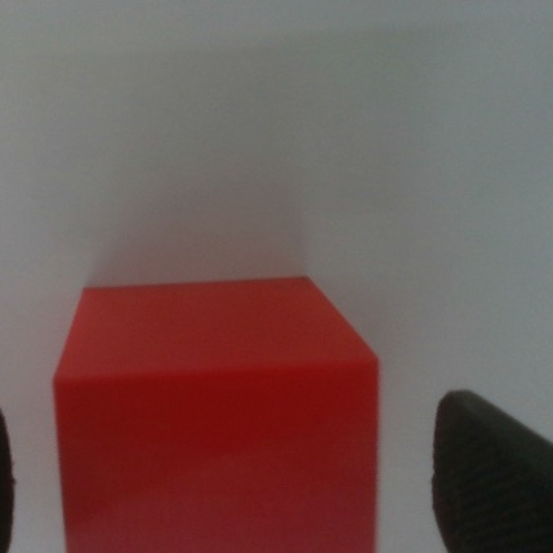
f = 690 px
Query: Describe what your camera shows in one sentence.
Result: A red cube sits on a plain, pale grey surface, with dark gripper fingertips partly visible at the left and right edges.
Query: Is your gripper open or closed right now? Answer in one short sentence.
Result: My gripper is open.
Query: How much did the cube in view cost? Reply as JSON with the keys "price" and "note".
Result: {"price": null, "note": "The price can't be told from the photo."}
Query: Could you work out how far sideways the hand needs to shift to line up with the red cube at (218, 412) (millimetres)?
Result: Something like 3 mm left.
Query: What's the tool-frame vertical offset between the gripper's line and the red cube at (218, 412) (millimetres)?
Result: Shift 13 mm up to line up.
